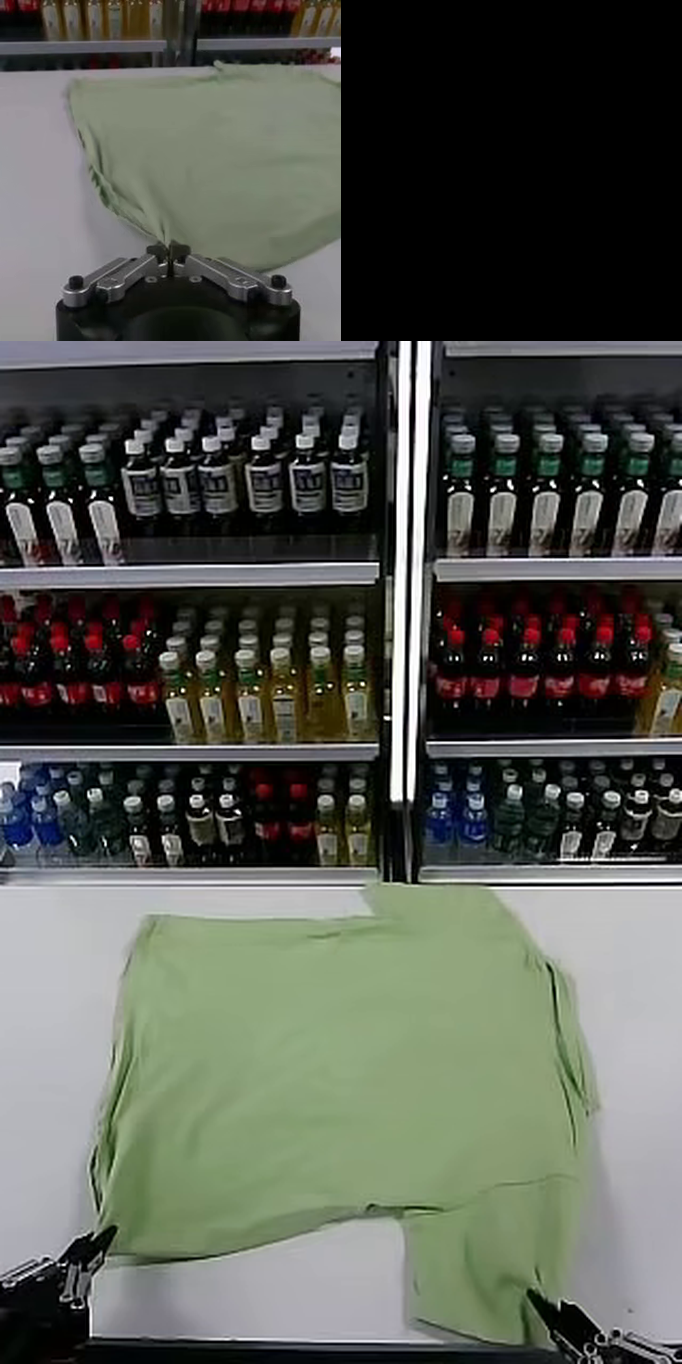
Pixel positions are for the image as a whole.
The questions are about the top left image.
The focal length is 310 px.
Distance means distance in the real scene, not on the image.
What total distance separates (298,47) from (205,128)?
1.048m

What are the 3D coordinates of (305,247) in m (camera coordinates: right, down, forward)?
(0.120, 0.069, 0.278)

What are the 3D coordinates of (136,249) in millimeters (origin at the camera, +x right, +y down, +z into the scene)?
(-31, 72, 274)

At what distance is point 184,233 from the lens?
0.283 m

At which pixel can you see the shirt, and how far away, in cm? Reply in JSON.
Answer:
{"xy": [260, 157], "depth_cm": 39.1}

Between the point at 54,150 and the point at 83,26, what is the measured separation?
2.715ft

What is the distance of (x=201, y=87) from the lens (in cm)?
56.5

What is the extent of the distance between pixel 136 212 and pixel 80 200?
0.221 ft

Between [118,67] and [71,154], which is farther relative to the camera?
[118,67]

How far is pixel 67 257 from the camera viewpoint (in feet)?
0.855

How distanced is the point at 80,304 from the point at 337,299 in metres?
0.202

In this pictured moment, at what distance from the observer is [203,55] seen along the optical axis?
1403 millimetres

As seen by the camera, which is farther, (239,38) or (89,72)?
(239,38)

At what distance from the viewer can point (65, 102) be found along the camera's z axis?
0.507 metres

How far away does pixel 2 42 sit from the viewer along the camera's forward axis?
97.2 centimetres

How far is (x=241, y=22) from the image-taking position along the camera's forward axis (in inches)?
46.94

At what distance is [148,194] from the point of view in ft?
1.042

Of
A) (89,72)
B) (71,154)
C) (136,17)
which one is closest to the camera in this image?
(71,154)
